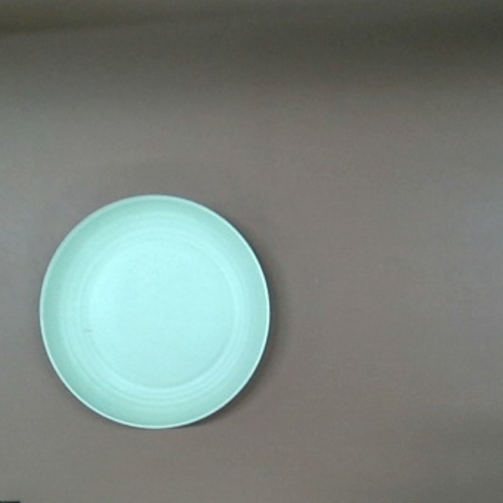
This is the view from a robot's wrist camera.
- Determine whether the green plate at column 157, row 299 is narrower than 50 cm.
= Yes
